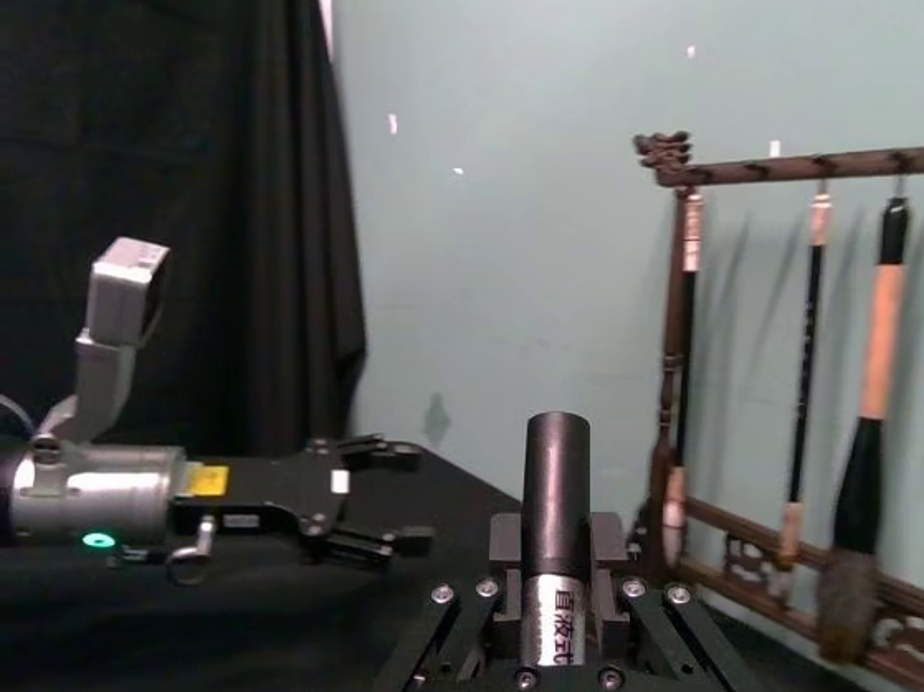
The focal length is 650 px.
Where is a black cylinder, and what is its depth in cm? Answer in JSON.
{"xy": [556, 492], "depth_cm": 15.9}
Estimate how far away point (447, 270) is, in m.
0.832
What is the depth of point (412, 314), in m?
0.912
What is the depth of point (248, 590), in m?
0.510
